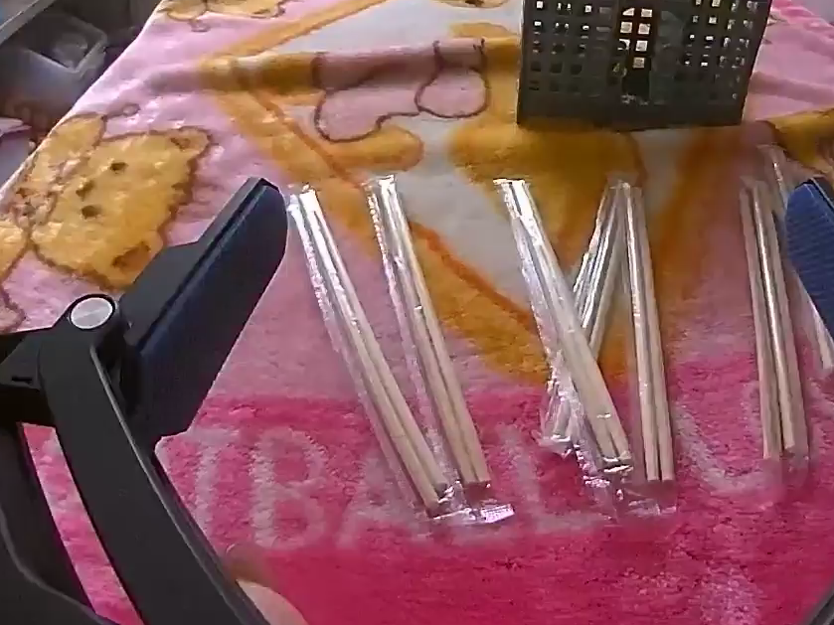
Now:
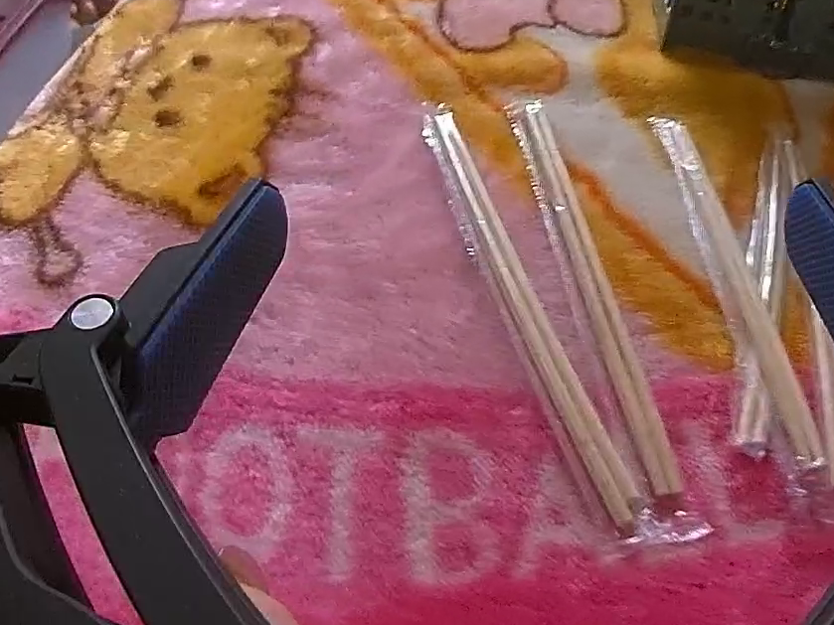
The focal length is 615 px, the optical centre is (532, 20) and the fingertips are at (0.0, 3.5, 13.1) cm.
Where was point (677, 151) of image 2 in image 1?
[516, 206]
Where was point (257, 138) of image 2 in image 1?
[161, 221]
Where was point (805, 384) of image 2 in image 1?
[620, 392]
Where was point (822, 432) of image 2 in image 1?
[633, 434]
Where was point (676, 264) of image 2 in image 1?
[503, 299]
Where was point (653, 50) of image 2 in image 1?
[510, 122]
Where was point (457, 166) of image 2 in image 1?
[317, 233]
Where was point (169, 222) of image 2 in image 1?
[90, 285]
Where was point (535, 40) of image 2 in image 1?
[398, 127]
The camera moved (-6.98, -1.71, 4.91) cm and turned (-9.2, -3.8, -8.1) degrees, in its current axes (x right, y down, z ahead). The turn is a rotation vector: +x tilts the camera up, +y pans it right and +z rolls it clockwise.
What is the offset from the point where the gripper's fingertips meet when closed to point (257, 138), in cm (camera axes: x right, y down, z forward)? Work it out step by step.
Match in image 1: (161, 221)
Lens distortion: too large to triangulate
Estimated depth: about 24.8 cm
Right of the camera: about -12.1 cm
Down from the camera: about 5.2 cm
From the fingertips = (right, down, depth) - fingertips = (-12.1, 5.2, 24.8) - (0.0, 3.5, 13.1) = (-12.1, 1.7, 11.7) cm
Between the fingers? no
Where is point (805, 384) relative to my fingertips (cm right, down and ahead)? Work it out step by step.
Match in image 1: (620, 392)
Lens distortion: too large to triangulate
Estimated depth: about 18.5 cm
Right of the camera: about 10.3 cm
Down from the camera: about 13.8 cm
From the fingertips = (right, down, depth) - fingertips = (10.3, 13.8, 18.5) - (0.0, 3.5, 13.1) = (10.3, 10.3, 5.4) cm
Between the fingers? no
